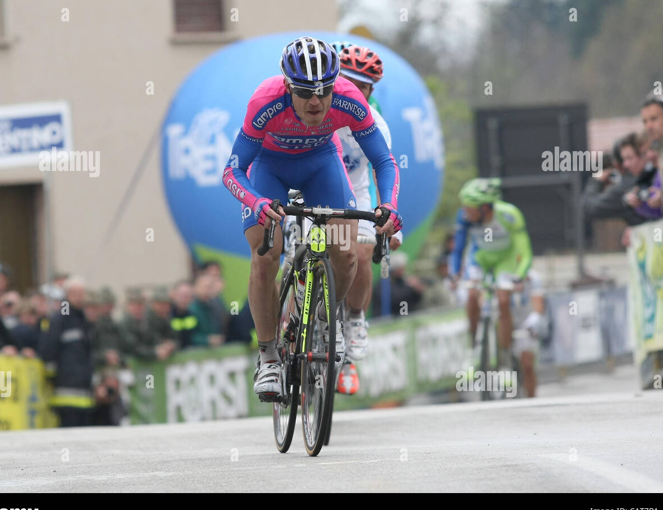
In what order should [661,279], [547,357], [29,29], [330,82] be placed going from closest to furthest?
[330,82] < [661,279] < [547,357] < [29,29]

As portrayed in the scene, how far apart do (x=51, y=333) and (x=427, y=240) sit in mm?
26397

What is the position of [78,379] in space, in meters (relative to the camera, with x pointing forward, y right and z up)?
(12.43, -2.45, -1.21)

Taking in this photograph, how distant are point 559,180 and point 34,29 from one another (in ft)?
31.1

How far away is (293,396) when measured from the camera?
7.12 m

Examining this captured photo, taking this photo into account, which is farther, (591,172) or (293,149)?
(591,172)

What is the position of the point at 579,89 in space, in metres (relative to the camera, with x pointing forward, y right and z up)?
(71.68, 13.82, 9.18)

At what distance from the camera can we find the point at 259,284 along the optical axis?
7355 millimetres

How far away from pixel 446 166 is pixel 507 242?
31.1m

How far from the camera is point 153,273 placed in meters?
23.1

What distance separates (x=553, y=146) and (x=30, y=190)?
9374 mm

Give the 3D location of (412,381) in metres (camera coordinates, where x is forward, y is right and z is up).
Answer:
(16.24, 1.02, -1.60)

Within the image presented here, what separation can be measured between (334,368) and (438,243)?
3165 centimetres

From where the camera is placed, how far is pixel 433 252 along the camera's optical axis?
1502 inches

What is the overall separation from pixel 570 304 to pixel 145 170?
326 inches

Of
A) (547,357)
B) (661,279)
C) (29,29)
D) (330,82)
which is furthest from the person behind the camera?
(29,29)

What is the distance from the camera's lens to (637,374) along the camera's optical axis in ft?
62.6

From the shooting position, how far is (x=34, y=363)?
12.4m

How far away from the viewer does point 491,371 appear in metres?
13.4

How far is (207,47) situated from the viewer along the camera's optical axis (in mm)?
23517

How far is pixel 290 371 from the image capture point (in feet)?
23.3

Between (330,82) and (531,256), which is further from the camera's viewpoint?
(531,256)

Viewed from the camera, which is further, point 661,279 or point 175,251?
point 175,251
